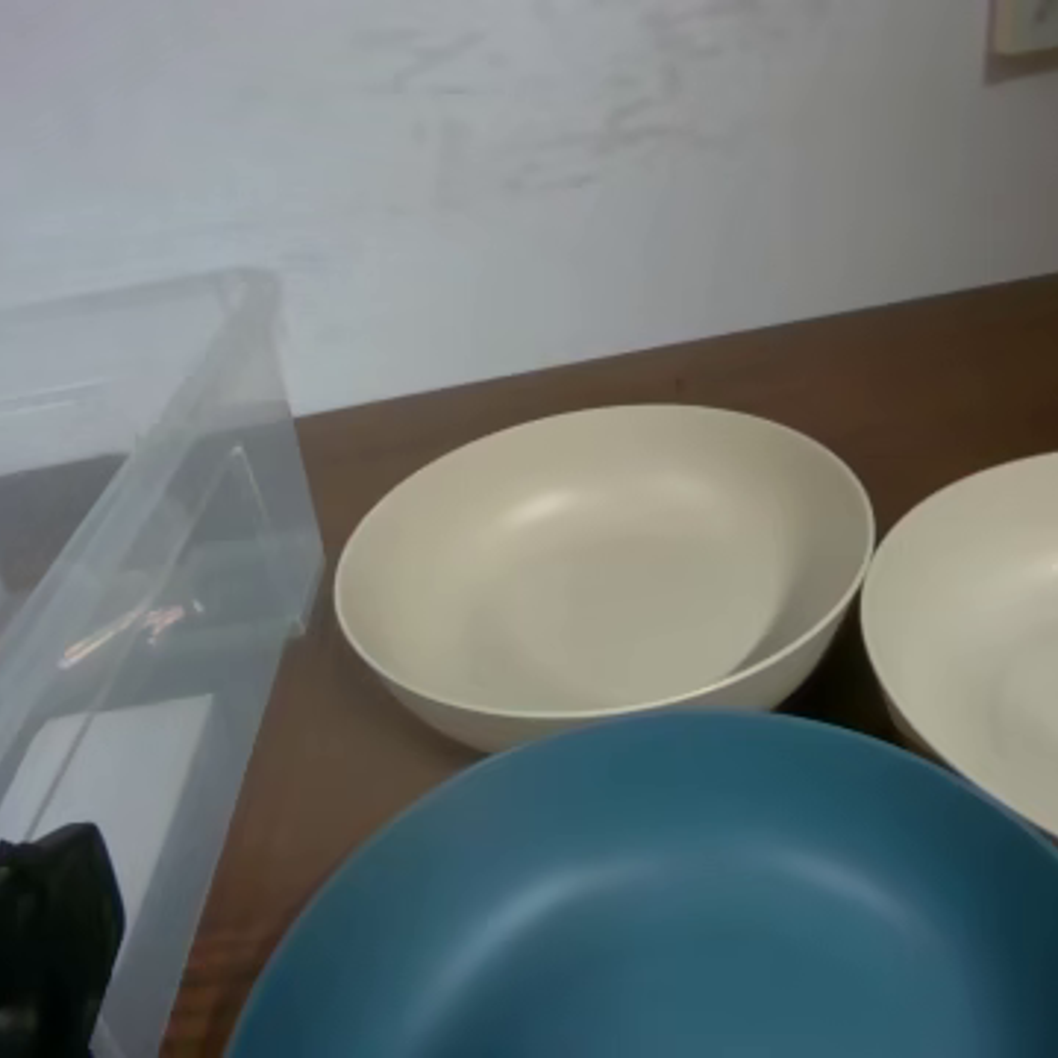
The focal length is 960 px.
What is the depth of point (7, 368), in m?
0.423
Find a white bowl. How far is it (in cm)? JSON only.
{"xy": [603, 571], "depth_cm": 42.3}
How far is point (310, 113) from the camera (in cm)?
52.9
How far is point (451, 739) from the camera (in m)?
0.350
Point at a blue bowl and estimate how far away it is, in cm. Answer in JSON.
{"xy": [695, 883], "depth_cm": 27.3}
